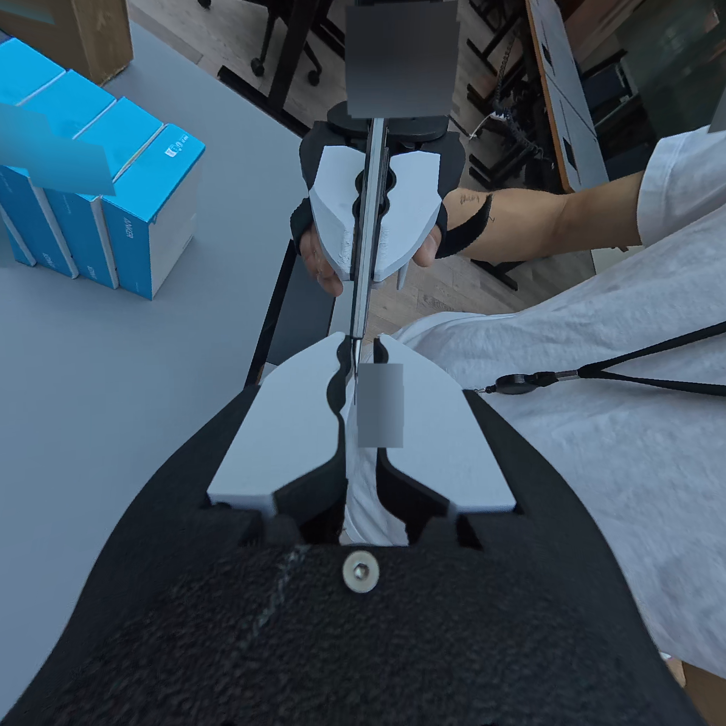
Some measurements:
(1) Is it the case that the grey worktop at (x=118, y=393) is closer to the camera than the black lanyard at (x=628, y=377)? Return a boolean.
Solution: False
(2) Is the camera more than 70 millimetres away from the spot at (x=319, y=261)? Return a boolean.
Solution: True
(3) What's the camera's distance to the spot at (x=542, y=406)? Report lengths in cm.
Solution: 25.4 centimetres
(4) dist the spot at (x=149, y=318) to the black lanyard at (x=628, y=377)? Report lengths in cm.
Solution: 52.7 centimetres
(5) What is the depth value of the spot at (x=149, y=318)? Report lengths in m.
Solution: 0.421 metres
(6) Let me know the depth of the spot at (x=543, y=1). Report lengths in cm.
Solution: 297.4 centimetres
